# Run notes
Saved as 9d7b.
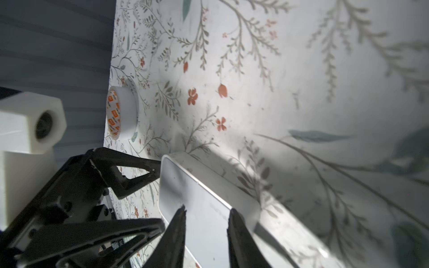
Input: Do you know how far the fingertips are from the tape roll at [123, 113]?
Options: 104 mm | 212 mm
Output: 212 mm
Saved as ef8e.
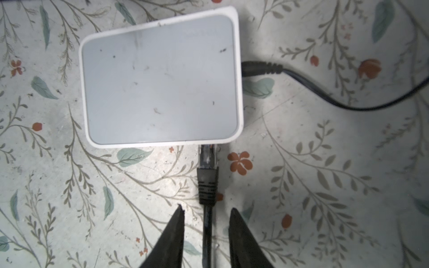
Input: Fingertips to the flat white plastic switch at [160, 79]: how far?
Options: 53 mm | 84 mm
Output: 84 mm
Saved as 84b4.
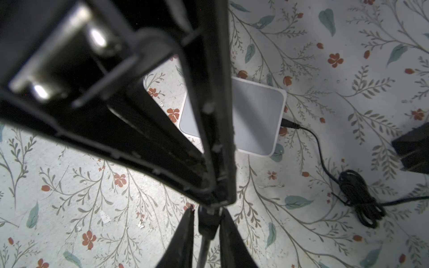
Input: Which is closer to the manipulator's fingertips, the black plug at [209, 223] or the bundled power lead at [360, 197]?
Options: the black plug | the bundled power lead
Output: the black plug
